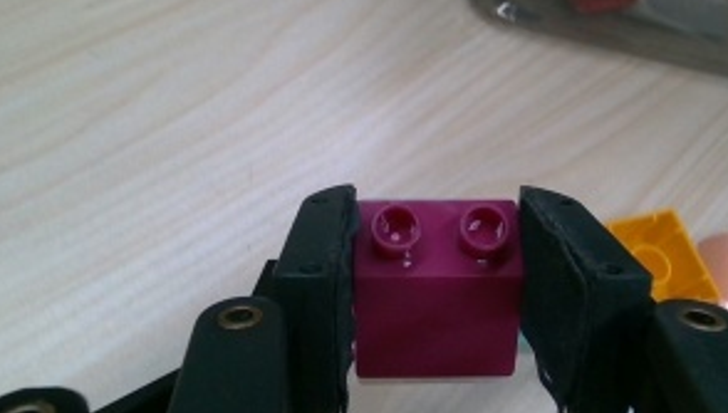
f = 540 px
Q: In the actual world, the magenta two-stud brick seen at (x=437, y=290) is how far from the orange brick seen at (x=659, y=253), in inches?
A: 3.9 inches
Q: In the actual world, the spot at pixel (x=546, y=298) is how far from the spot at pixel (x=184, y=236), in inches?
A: 5.0 inches
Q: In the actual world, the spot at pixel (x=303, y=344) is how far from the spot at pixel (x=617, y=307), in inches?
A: 1.8 inches
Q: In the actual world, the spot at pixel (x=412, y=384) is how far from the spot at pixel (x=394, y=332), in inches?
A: 2.6 inches
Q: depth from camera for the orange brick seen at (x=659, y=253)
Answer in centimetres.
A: 16.0 centimetres
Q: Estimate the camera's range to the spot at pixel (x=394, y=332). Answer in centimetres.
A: 10.2 centimetres
